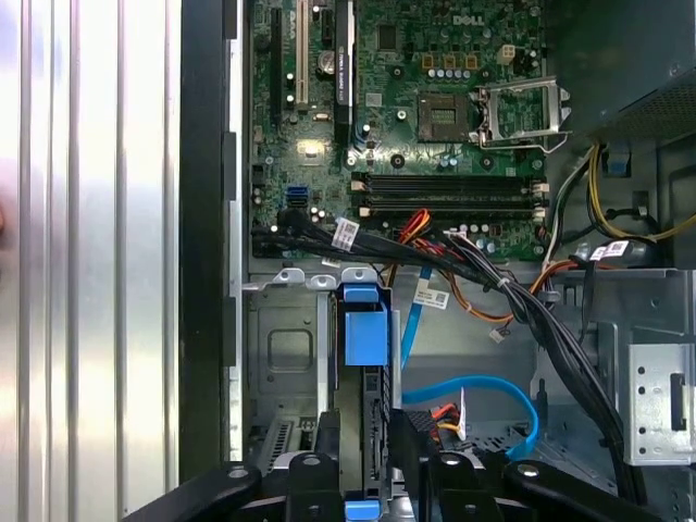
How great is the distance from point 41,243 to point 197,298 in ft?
0.836

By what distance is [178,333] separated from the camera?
7.52 inches

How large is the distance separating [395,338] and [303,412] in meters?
0.174

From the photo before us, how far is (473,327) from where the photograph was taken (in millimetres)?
372

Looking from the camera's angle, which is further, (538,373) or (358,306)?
(538,373)

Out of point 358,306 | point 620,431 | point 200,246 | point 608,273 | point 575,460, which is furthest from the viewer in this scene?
point 575,460

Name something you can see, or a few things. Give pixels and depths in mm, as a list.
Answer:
- green motherboard (413,131): 357 mm
- disk (364,409): 215 mm

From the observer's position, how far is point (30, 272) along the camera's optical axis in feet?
1.174

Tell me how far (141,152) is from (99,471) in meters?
0.270

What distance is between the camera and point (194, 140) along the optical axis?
192 millimetres

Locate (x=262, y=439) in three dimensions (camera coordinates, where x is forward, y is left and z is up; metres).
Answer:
(0.323, 0.062, -0.131)

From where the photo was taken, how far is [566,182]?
356 mm

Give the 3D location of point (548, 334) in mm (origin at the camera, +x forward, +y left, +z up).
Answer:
(269, -127, -43)

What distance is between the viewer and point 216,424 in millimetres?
191

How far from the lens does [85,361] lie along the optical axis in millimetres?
359

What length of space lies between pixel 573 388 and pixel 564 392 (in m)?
0.074

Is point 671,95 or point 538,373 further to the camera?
point 538,373

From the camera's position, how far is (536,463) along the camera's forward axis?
11.1 centimetres
